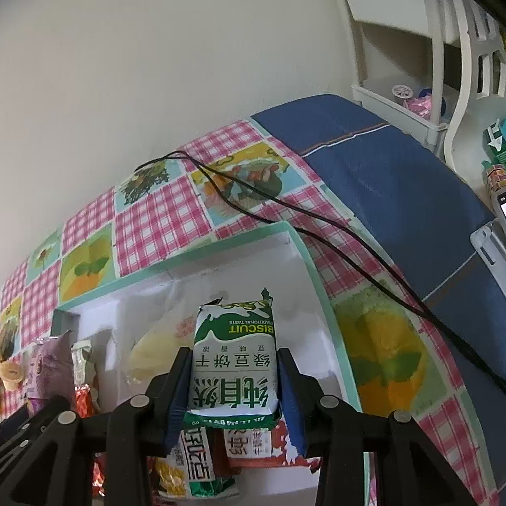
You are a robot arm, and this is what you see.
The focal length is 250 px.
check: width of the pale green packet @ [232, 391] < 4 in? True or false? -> True
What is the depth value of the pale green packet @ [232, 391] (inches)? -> 3.8
